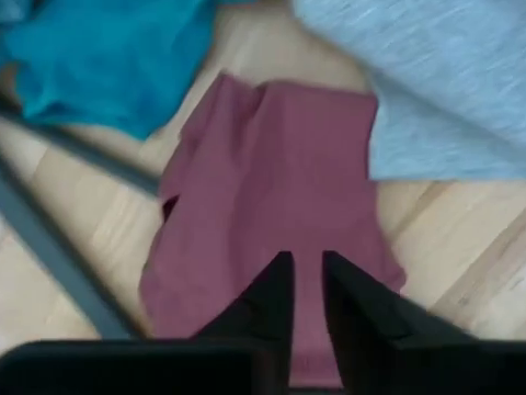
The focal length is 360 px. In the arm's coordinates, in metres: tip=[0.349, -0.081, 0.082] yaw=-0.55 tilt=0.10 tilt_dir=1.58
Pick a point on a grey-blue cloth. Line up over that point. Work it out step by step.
Grey-blue cloth: at (473, 61)
Spot straight below the gripper: (300, 204)
Offset right in the picture ≈ 0.074 m
Offset up in the picture ≈ 0.065 m
Picture right, in the arm's axes = (cos(yaw), sin(yaw)) = (cos(-0.55), sin(-0.55)) = (0.853, -0.523)
Picture up, in the arm's axes = (-sin(yaw), cos(yaw)) = (0.523, 0.853)
Move = offset right * picture right + offset up * picture up = 0.074 * (0.853, -0.523) + 0.065 * (0.523, 0.853) = (0.097, 0.017) m
Target = tip + move = (0.349, -0.081) + (0.097, 0.017) = (0.446, -0.064) m
Distance to move = sqrt(0.097^2 + 0.017^2) = 0.098 m
Lined up already (within 0.02 m)? 0.098 >= 0.02, so no
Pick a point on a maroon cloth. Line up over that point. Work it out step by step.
Maroon cloth: at (264, 177)
Spot straight below the gripper: (300, 204)
Offset right in the picture ≈ -0.017 m
Offset up in the picture ≈ 0.015 m
Picture right, in the arm's axes = (cos(yaw), sin(yaw)) = (cos(-0.55), sin(-0.55)) = (0.853, -0.523)
Picture up, in the arm's axes = (-sin(yaw), cos(yaw)) = (0.523, 0.853)
Move = offset right * picture right + offset up * picture up = -0.017 * (0.853, -0.523) + 0.015 * (0.523, 0.853) = (-0.007, 0.022) m
Target = tip + move = (0.349, -0.081) + (-0.007, 0.022) = (0.342, -0.059) m
Distance to move = sqrt((-0.007)^2 + 0.022^2) = 0.023 m
Lined up already (within 0.02 m)? 0.023 >= 0.02, so no
